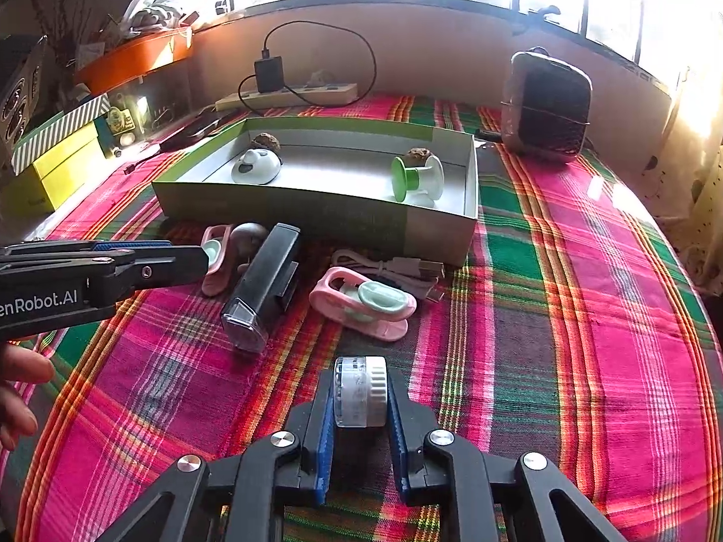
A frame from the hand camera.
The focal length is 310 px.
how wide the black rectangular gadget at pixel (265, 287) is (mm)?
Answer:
approx. 26 millimetres
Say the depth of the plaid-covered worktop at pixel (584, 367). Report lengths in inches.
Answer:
approx. 5.1 inches
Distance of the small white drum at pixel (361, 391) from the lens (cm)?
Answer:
approx. 10.3 centimetres
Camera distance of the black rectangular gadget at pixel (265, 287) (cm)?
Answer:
approx. 13.4 centimetres
